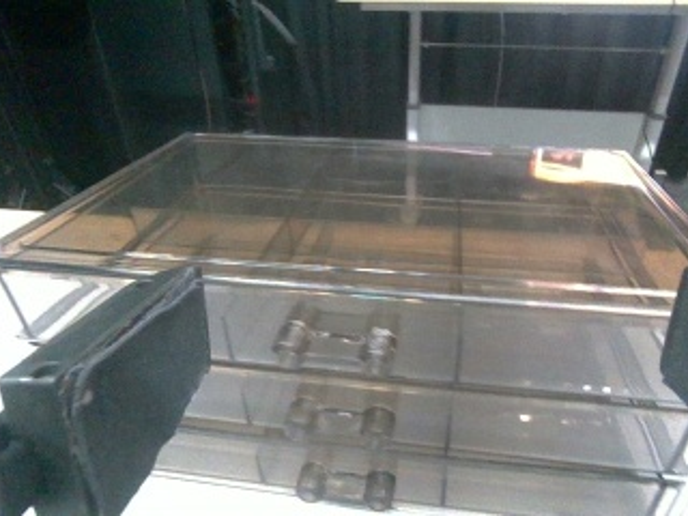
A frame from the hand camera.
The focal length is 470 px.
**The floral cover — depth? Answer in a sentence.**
The camera can't see the floral cover from here.

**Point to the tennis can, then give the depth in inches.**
I'd need a view that shows the tennis can, and this one doesn't.

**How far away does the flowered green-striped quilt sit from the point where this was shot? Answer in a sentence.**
I'd need a view that shows the flowered green-striped quilt, and this one doesn't.

**The spot at (332, 153) — depth? Answer in a sentence.**
Along the camera's viewing axis, the spot at (332, 153) is 9.5 inches out.

**Point to the top drawer handle, then give the depth in inches.**
(334, 342), 5.5 inches

